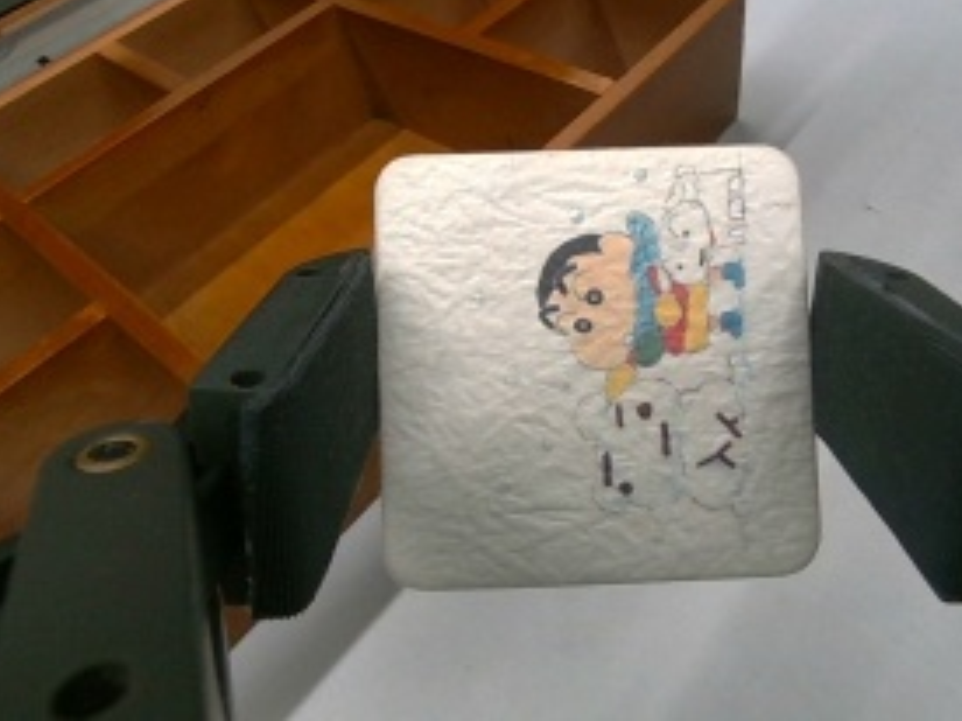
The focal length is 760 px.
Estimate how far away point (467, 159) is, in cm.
9.5
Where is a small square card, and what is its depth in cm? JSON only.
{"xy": [592, 292], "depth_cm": 9.4}
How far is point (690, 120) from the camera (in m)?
0.25
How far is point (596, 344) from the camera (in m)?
0.09
